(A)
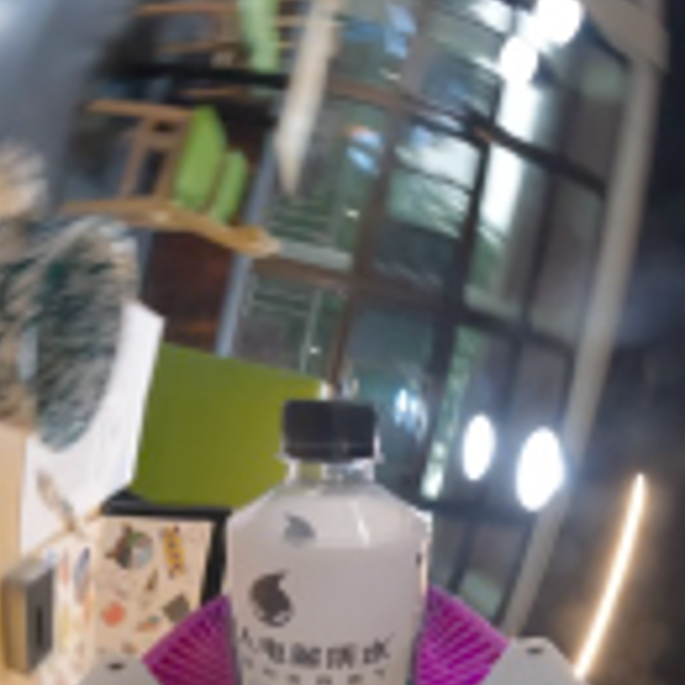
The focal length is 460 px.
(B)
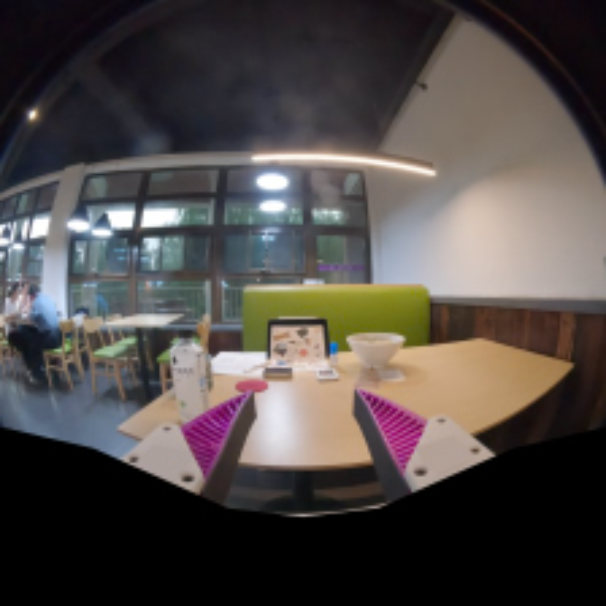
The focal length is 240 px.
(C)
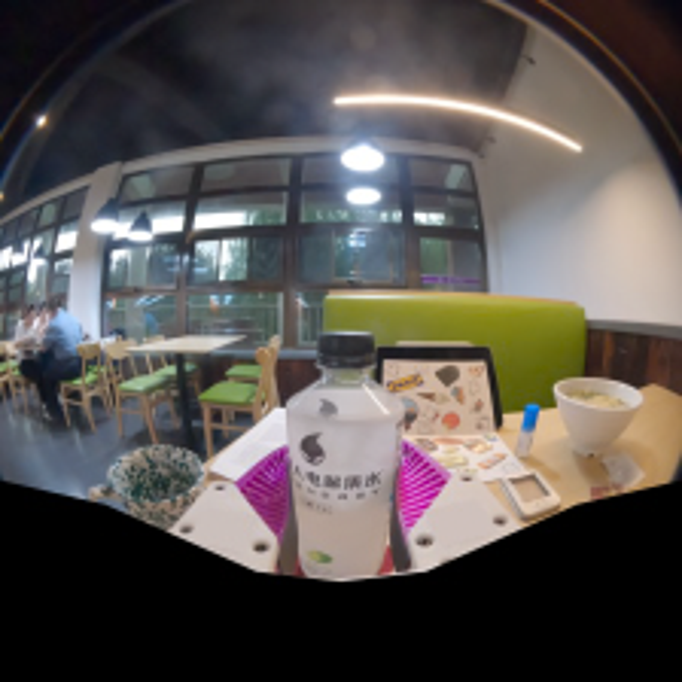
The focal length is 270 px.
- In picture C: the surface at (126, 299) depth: 106 in
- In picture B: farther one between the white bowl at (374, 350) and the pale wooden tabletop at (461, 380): The white bowl
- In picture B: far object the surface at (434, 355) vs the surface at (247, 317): The surface at (247, 317)
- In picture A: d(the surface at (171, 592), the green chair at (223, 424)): 23 in
